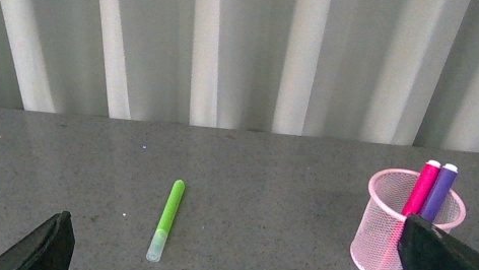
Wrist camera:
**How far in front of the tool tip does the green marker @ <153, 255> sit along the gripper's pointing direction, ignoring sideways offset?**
24.8 centimeters

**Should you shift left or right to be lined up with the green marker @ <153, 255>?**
left

